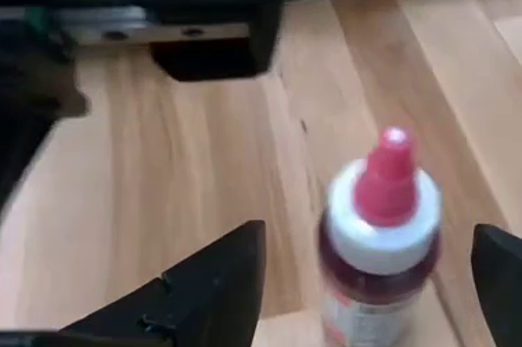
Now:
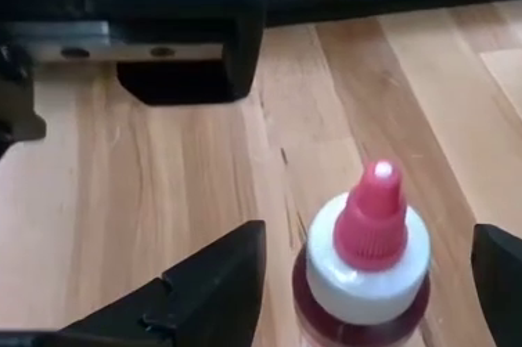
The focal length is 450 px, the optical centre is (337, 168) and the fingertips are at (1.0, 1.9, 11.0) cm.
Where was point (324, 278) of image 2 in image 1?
[344, 233]
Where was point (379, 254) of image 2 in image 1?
[394, 212]
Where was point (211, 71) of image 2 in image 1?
[236, 49]
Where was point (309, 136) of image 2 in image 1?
[327, 107]
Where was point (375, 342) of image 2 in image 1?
[393, 291]
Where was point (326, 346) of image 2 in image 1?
[347, 295]
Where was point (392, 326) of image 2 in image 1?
[407, 277]
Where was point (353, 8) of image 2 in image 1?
out of view
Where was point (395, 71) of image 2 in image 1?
[410, 41]
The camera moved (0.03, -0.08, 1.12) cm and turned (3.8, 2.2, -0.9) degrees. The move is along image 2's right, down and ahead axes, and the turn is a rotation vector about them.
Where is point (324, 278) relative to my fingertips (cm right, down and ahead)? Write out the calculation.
Same point in image 1: (344, 233)
Lens distortion: small
Without the rotation = (344, 233) rotated by (-3.8, -2.2, 0.9) degrees = (325, 264)
Disparity in y = 264 - 278 = -14 px
Pixels from centre = 264 - 168 = 96 px
Depth = (focal length × move down - pixels from centre × move ahead) / disparity = (450 × (-0.08) - 96 × 1.12) / (-14) = (-36 - 107.52) / (-14) = -143.52 / (-14) = 10.3 cm
Right of the camera = (x - centre x) × depth / focal length = (324 - 337) × 10.3 / 450 = -0.3 cm
Down from the camera = (y - centre y) × depth / focal length = (278 - 168) × 10.3 / 450 = 2.5 cm
From the fingertips = (right, down, depth) - fingertips = (-0.3, 2.5, 10.3) - (1.0, 1.9, 11.0) = (-1.3, 0.6, -0.7) cm
Between the fingers? yes
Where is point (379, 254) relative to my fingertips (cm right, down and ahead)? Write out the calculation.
Same point in image 1: (394, 212)
Lens distortion: small
Without the rotation = (394, 212) rotated by (-3.8, -2.2, 0.9) degrees = (376, 243)
Disparity in y = 243 - 254 = -11 px
Pixels from centre = 243 - 168 = 75 px
Depth = (focal length × move down - pixels from centre × move ahead) / disparity = (450 × (-0.08) - 75 × 1.12) / (-11) = (-36 - 84) / (-11) = -120 / (-11) = 10.9 cm
Right of the camera = (x - centre x) × depth / focal length = (379 - 337) × 10.9 / 450 = 1.0 cm
Down from the camera = (y - centre y) × depth / focal length = (254 - 168) × 10.9 / 450 = 2.1 cm
From the fingertips = (right, down, depth) - fingertips = (1.0, 2.1, 10.9) - (1.0, 1.9, 11.0) = (0.0, 0.2, -0.1) cm
Between the fingers? yes
